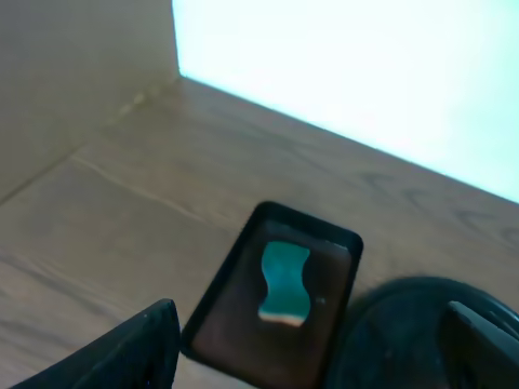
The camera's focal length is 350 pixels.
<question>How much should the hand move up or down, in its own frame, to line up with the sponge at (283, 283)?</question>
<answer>down: 26.4cm</answer>
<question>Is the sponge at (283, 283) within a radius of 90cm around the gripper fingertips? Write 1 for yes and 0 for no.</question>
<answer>1</answer>
